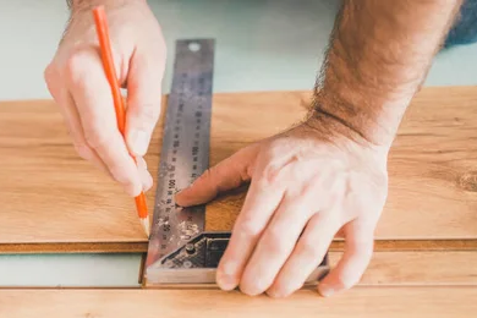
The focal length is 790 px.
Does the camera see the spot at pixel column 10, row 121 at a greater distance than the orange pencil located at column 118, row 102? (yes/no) Yes.
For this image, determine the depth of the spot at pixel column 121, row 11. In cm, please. The estimated depth of the spot at pixel column 121, row 11 from the camera is 60.6 centimetres.
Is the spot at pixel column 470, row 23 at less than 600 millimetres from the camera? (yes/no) No.
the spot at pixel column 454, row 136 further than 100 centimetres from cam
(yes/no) No.
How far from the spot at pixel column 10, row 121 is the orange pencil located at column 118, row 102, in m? The distance from the orange pencil located at column 118, row 102 to the spot at pixel column 10, row 121 is 0.209 metres.
